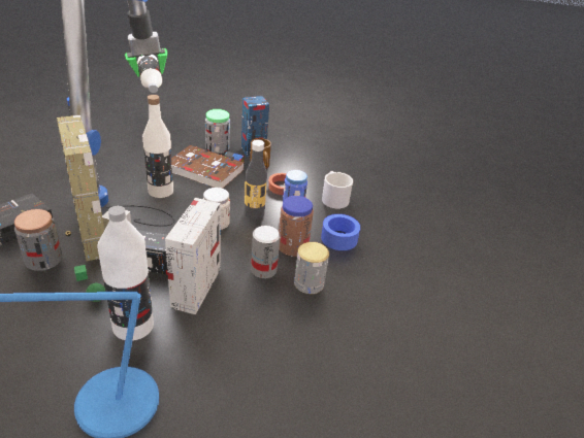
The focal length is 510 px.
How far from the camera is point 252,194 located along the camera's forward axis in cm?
143.3

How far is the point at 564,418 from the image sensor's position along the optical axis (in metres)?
1.032

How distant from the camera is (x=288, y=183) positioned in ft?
4.948

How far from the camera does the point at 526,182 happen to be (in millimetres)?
1790

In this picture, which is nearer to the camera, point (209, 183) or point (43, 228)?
point (43, 228)

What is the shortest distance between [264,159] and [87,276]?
0.699 meters

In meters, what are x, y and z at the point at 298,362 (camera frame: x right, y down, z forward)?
(0.014, 0.304, 1.086)

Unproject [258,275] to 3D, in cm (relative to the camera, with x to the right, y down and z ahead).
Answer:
(-8.3, 14.1, 127.7)

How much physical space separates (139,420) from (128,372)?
11.3 centimetres

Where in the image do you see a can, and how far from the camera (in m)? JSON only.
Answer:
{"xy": [265, 251], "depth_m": 1.228}

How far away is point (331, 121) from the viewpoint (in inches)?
81.03

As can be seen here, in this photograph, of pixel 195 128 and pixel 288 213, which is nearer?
pixel 288 213

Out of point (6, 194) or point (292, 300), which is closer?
point (292, 300)

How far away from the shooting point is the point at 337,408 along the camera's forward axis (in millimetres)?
1004

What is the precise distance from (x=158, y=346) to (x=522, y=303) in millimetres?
888

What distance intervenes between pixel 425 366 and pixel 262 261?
0.440 m

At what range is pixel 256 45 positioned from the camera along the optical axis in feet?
8.942

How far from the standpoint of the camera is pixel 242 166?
168.7cm

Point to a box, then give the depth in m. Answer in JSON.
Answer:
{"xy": [5, 215], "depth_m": 1.320}
